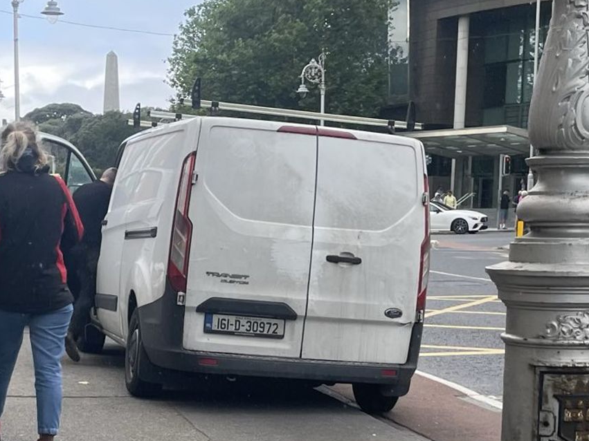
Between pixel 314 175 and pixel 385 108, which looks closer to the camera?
pixel 314 175

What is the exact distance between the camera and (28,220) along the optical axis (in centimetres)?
560

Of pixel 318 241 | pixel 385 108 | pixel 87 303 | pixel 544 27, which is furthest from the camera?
pixel 385 108

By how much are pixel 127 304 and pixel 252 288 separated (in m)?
1.39

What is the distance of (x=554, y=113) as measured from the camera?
14.4 feet

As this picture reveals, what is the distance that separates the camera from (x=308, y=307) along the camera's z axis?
7.33 m

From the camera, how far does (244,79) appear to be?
2081 inches

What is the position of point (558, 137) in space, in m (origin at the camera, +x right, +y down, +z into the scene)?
(1.08, -0.34, 4.36)

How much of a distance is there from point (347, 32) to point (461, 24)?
19.8ft

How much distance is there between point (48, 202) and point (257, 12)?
48.8 metres

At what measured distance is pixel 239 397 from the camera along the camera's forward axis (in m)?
8.10

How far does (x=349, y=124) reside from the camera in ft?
154

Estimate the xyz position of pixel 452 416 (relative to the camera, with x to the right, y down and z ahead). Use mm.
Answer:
(1137, 1411, 7770)

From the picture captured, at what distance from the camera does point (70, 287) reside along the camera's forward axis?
21.4 ft

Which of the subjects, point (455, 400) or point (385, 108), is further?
point (385, 108)

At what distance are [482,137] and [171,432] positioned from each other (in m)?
44.4

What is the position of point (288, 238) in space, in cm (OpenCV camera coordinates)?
(-4, 12, 733)

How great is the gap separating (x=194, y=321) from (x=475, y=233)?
124 feet

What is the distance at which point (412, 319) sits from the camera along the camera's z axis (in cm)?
752

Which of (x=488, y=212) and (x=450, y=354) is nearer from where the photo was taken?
(x=450, y=354)

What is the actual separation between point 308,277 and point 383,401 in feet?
3.85

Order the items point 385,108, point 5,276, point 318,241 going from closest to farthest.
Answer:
1. point 5,276
2. point 318,241
3. point 385,108

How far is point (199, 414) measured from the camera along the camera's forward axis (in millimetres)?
7337
